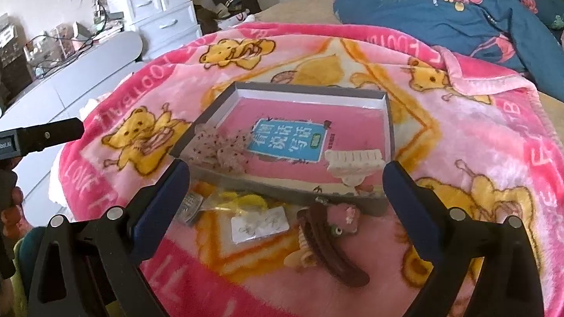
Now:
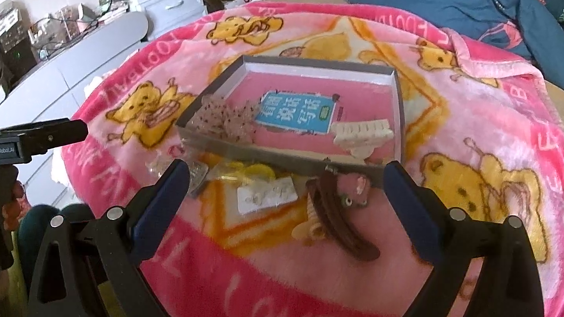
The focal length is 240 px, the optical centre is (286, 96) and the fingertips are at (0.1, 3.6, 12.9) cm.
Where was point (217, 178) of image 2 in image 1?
[211, 208]
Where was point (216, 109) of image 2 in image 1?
[209, 139]
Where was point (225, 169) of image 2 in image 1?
[219, 200]
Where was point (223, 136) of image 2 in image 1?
[216, 167]
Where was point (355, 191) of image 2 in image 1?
[344, 221]
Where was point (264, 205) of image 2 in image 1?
[257, 235]
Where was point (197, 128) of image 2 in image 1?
[190, 158]
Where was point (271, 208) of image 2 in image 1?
[264, 238]
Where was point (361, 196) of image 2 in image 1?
[351, 225]
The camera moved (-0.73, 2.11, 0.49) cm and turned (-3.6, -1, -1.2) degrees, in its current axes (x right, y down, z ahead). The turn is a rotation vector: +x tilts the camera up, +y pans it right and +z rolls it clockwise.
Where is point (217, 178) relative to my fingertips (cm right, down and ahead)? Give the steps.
In image 1: (211, 208)
Lens distortion: too large to triangulate
Depth ~ 25.9 cm
Right of the camera ~ -8.0 cm
Down from the camera ~ 9.5 cm
Offset = (right, down, depth) - fingertips = (-8.0, 9.5, 25.9) - (0.1, 3.6, 12.9) = (-8.1, 5.9, 13.0) cm
Would the fingertips close on that exact spot? no
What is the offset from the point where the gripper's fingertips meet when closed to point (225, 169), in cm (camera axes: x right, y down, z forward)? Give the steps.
In image 1: (219, 200)
Lens distortion: too large to triangulate
Depth ~ 27.1 cm
Right of the camera ~ -7.2 cm
Down from the camera ~ 8.7 cm
Offset = (right, down, depth) - fingertips = (-7.2, 8.7, 27.1) - (0.1, 3.6, 12.9) = (-7.3, 5.1, 14.2) cm
Would the fingertips close on that exact spot? no
